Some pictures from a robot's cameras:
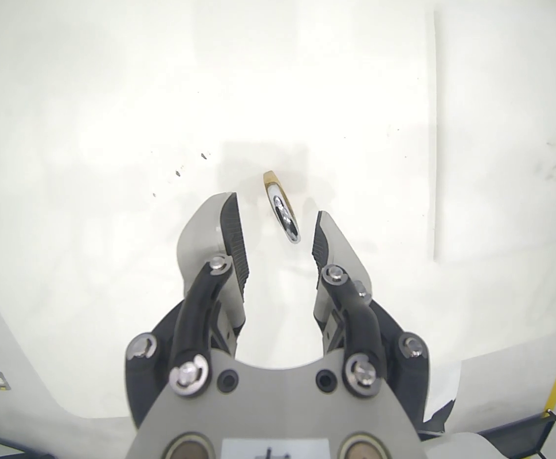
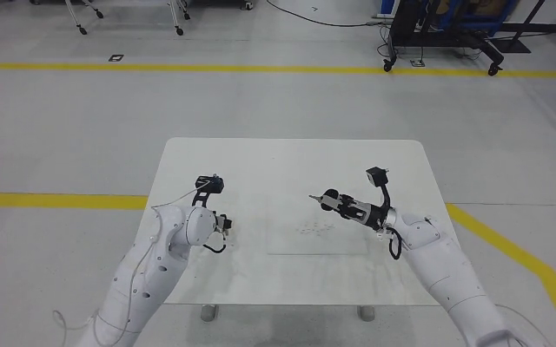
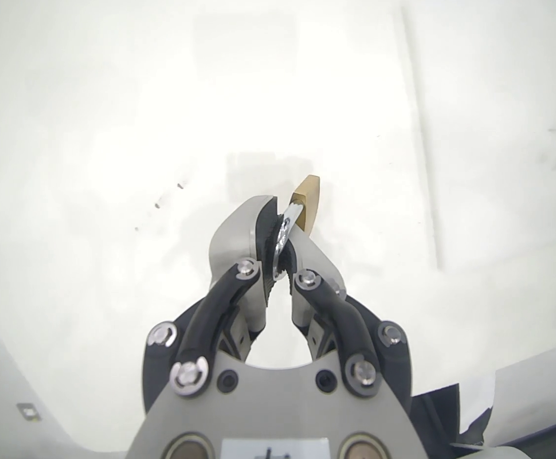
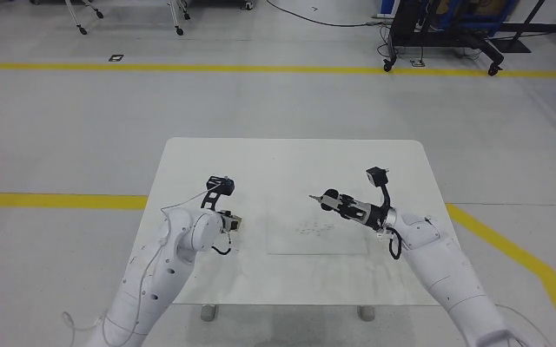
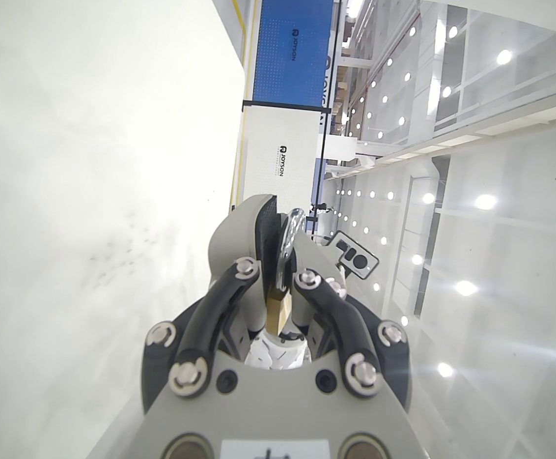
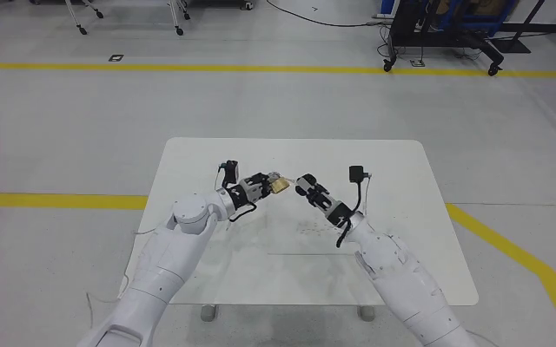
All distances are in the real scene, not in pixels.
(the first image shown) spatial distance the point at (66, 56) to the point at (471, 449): 66 centimeters
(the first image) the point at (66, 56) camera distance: 14 centimeters
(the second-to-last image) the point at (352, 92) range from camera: 941 centimeters
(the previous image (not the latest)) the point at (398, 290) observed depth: 881 centimeters
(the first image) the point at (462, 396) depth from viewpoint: 121 centimeters
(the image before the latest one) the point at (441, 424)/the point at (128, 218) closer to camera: the point at (128, 218)
